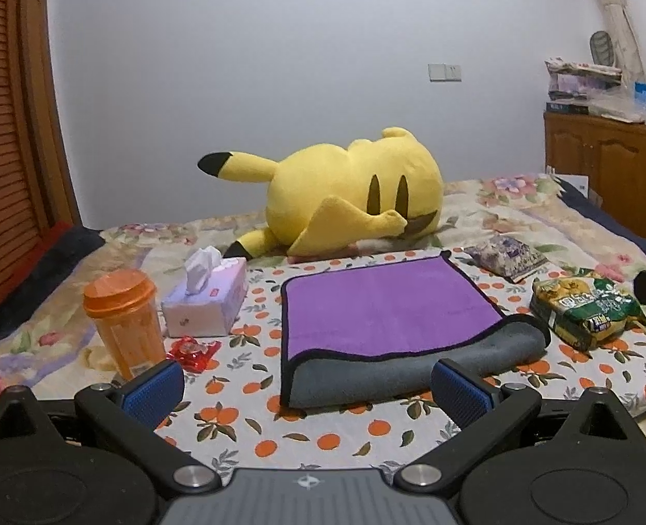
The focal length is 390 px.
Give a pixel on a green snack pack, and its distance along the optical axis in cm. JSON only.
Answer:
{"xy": [586, 311], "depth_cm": 39.1}

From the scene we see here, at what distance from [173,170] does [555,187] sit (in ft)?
5.485

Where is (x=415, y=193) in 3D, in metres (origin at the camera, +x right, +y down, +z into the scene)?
(0.192, -0.144, 0.773)

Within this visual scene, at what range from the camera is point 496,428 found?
0.075 metres

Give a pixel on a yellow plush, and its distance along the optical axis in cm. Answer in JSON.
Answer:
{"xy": [348, 195], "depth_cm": 77.2}

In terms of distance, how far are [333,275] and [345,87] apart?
4.449ft

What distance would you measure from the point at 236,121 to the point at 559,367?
5.635ft

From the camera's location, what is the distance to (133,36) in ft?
4.918

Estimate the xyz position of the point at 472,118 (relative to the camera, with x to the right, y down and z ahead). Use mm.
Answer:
(772, -743, 1785)

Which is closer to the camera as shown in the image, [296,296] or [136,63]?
[296,296]

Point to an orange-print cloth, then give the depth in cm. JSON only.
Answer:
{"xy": [348, 433], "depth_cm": 32.9}

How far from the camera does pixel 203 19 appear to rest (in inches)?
59.66

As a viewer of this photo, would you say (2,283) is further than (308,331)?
Yes

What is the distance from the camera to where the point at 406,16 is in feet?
5.179

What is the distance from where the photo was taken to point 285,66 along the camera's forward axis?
5.394 ft

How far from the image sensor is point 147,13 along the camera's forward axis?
1.463 m

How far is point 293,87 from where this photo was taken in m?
1.688

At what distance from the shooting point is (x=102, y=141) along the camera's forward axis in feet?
5.534

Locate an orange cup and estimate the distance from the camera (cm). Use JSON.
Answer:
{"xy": [123, 324], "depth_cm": 34.5}

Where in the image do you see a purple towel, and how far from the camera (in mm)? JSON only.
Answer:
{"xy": [384, 306], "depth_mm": 541}

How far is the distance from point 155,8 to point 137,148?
743 millimetres
